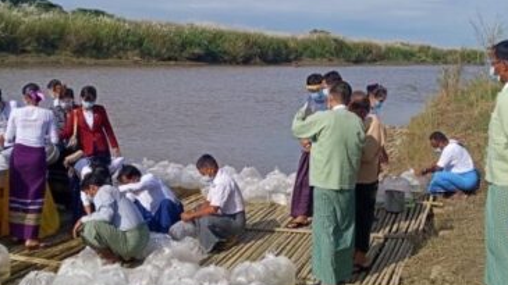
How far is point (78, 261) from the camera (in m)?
5.045
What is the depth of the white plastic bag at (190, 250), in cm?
570.7
